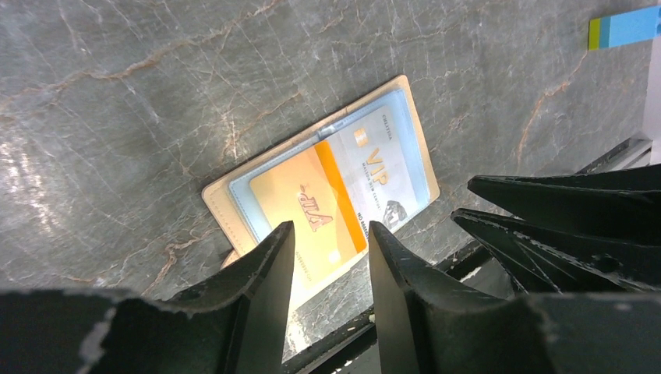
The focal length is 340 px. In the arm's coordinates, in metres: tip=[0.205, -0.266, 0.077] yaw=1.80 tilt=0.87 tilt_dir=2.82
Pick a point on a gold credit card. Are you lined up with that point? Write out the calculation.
Gold credit card: pixel (299, 190)
Where the gripper would land, going straight down: (277, 204)
Offset right in the image ≈ 0.015 m
Offset up in the image ≈ 0.007 m
Image right, in the arm's axes = (cos(yaw), sin(yaw)) = (cos(1.80), sin(1.80)) = (-0.227, 0.974)
Image up, in the arm's axes = (-sin(yaw), cos(yaw)) = (-0.974, -0.227)
Move = offset right × image right + offset up × image up = 0.015 × (-0.227, 0.974) + 0.007 × (-0.974, -0.227) = (-0.010, 0.013) m
New position = tip + move = (0.205, -0.266) + (-0.010, 0.013) = (0.195, -0.253) m
Length of the move = √((-0.010)² + 0.013²) = 0.016 m
Lined up (within 0.02 m)? 0.016 < 0.02, so yes
